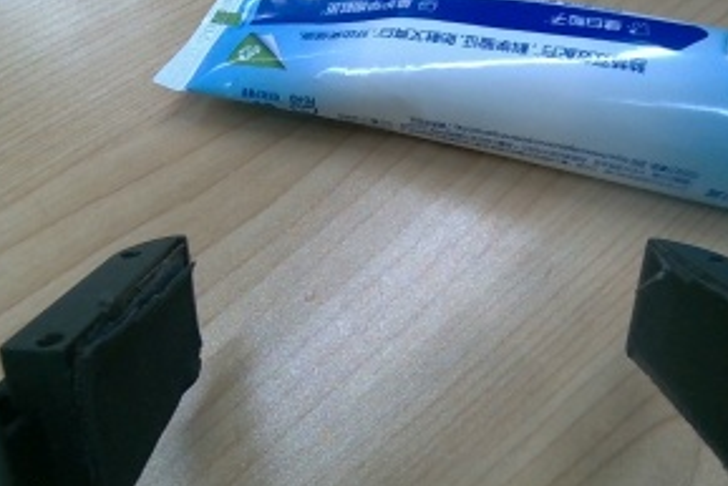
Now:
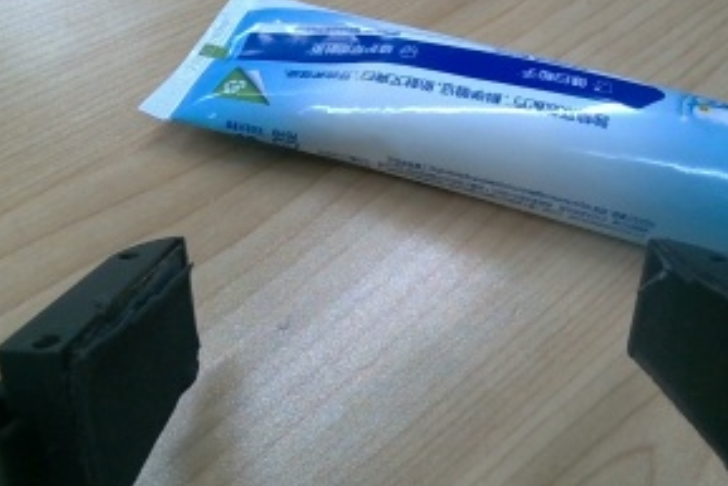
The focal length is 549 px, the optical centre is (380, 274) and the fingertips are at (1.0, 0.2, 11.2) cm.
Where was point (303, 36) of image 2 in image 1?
out of view
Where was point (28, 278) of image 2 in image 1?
[54, 257]
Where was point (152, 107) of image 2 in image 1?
[166, 79]
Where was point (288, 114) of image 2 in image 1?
[305, 78]
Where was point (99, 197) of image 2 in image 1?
[119, 174]
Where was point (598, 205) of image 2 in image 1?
[636, 157]
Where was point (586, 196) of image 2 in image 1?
[623, 148]
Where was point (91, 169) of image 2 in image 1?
[110, 146]
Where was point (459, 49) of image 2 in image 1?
out of view
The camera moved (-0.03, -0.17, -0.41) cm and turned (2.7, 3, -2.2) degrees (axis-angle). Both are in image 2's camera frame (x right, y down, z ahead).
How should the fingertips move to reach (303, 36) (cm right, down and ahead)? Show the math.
In image 1: out of view, so can't triangulate
Depth by eye ~ 14.9 cm
Right of the camera = (x - centre x) * depth / focal length = (303 - 380) * 14.9 / 549 = -2.1 cm
Down from the camera = (y - centre y) * depth / focal length = (36 - 274) * 14.9 / 549 = -6.5 cm
Offset = (right, down, depth) - fingertips = (-2.1, -6.5, 14.9) - (1.0, 0.2, 11.2) = (-3.1, -6.7, 3.7) cm
Between the fingers? no
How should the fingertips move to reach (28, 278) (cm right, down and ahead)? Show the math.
In image 1: (54, 257)
Lens distortion: small
Corrected for the turn = (54, 257) rotated by (-2.7, -3, 2.2) degrees = (15, 269)
Disparity in x = 15 - 28 = -13 px
Pixels from centre = 15 - 380 = -365 px
Depth = (focal length * move right - pixels from centre * move ahead) / disparity = (549 * (-0.03) - (-365) * (-0.41)) / (-13) = (-16.47 - 149.65) / (-13) = -166.12 / (-13) = 12.8 cm
Right of the camera = (x - centre x) * depth / focal length = (28 - 380) * 12.8 / 549 = -8.2 cm
Down from the camera = (y - centre y) * depth / focal length = (278 - 274) * 12.8 / 549 = 0.1 cm
Offset = (right, down, depth) - fingertips = (-8.2, 0.1, 12.8) - (1.0, 0.2, 11.2) = (-9.2, -0.1, 1.6) cm
Between the fingers? no
